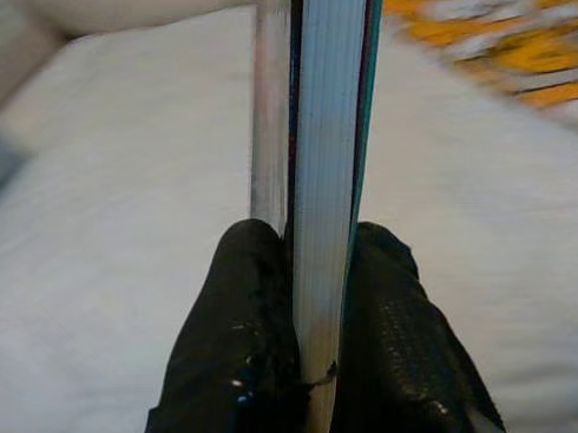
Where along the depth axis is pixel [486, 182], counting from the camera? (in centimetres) Around 44.8 centimetres.
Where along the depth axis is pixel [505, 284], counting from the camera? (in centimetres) Around 36.1 centimetres.
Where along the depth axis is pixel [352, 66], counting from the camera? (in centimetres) Around 6.3 centimetres.
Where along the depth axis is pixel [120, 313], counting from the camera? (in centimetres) Around 36.7 centimetres.
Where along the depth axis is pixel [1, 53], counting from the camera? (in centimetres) Around 84.5 centimetres.
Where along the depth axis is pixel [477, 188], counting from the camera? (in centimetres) Around 44.4 centimetres.
